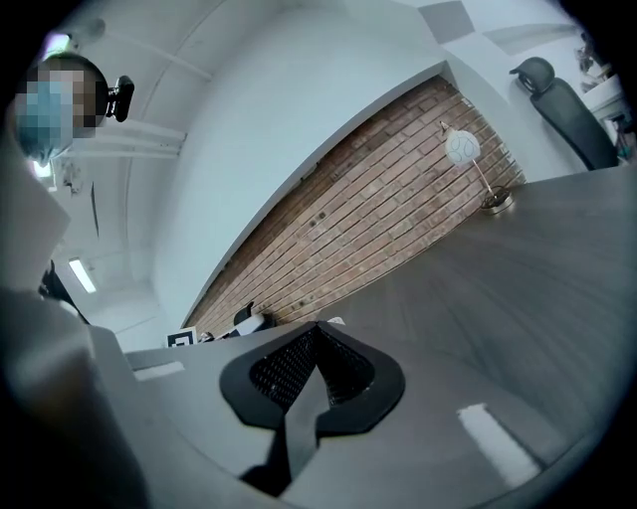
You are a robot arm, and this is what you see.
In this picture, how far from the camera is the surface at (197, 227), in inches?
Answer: 41.5 in
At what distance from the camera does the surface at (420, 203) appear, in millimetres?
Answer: 595 mm
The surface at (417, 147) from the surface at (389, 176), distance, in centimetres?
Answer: 20.1 cm
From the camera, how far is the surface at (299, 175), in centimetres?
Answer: 70.5 cm
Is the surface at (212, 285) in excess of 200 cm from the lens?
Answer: No
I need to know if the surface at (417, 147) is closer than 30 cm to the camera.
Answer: No
